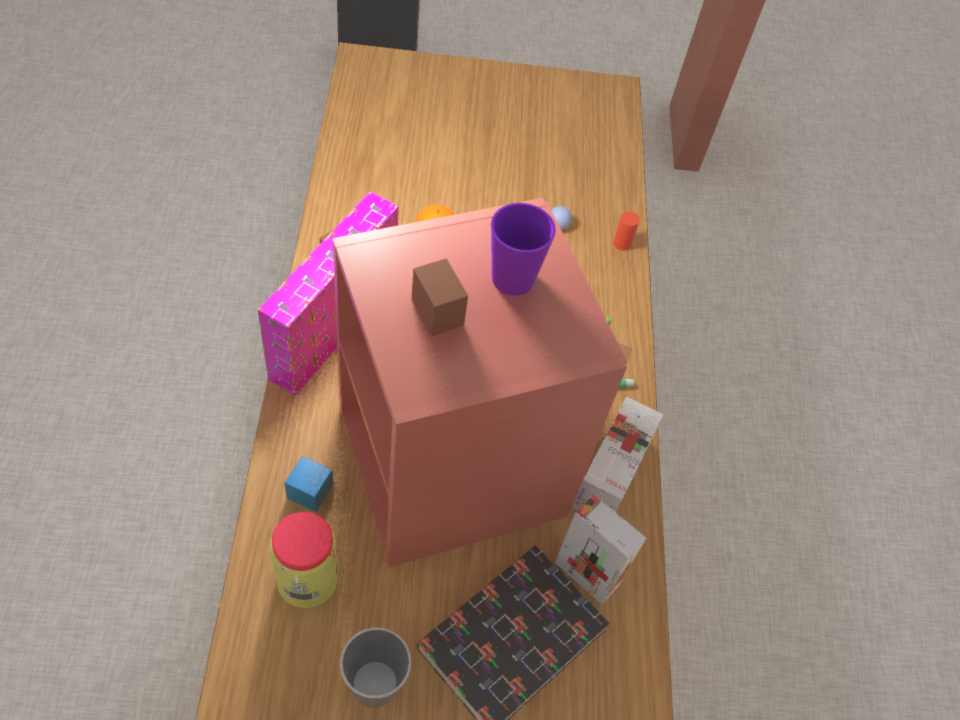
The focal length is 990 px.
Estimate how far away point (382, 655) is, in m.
1.310
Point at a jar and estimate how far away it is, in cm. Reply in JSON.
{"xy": [304, 559], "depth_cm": 125.0}
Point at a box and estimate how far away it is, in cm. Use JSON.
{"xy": [311, 303], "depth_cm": 142.9}
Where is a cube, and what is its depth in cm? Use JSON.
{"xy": [309, 483], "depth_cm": 141.2}
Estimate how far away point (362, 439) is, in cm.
150.1
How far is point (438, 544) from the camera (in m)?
1.397
